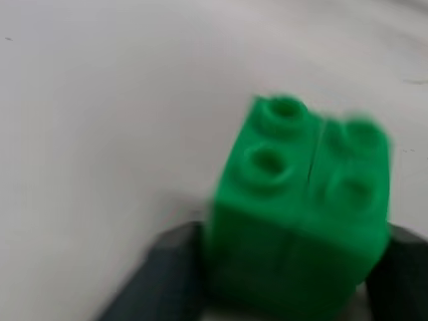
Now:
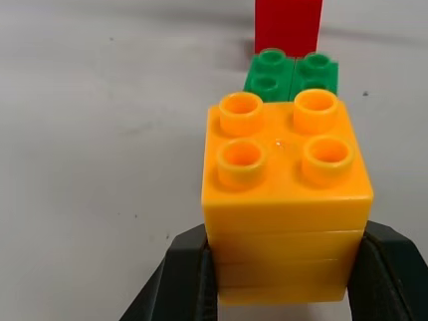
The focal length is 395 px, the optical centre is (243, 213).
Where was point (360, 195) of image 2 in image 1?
moved
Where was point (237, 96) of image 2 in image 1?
moved
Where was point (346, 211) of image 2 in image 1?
moved
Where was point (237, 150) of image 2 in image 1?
moved
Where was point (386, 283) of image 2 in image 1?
on the gripper
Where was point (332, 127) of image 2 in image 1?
moved
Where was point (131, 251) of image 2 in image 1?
hidden
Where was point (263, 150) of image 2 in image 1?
moved
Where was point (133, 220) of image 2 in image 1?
hidden
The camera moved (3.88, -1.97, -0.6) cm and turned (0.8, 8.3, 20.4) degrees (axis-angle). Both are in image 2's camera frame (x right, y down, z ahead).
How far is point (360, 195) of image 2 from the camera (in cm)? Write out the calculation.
In image 1: it moved, so can't triangulate
Estimated depth ≈ 7.3 cm
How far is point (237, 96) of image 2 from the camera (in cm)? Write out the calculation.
In image 1: it moved, so can't triangulate
Estimated depth ≈ 9.0 cm
